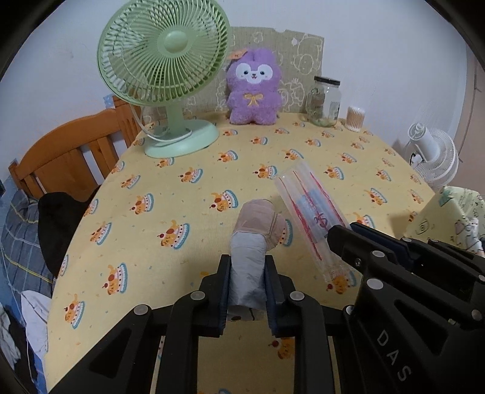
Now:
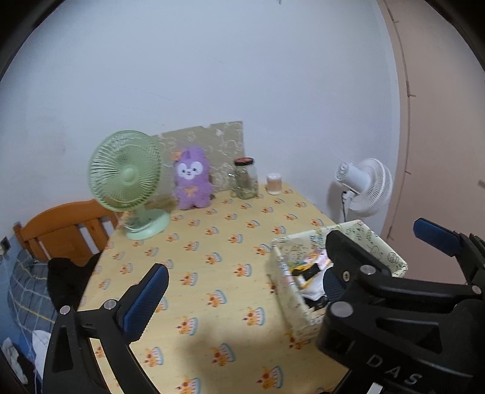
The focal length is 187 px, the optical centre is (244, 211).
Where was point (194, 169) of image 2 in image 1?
[262, 72]
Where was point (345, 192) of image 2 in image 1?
[413, 155]
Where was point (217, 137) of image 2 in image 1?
[291, 46]
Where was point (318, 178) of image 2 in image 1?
[386, 130]
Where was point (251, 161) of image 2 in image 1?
[336, 81]
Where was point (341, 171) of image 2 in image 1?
[415, 130]
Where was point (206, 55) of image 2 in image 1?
out of view
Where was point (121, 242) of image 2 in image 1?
[136, 161]
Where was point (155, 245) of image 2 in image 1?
[196, 165]
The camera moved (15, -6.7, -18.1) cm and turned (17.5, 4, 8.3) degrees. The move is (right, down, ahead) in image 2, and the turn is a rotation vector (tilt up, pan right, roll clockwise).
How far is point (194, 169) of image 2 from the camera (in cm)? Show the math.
Same point in image 1: (262, 72)
Lens distortion: too large to triangulate
Depth ≈ 63.0 cm
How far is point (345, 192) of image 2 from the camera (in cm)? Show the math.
Same point in image 1: (413, 155)
Lens distortion: too large to triangulate
Depth ≈ 77.7 cm
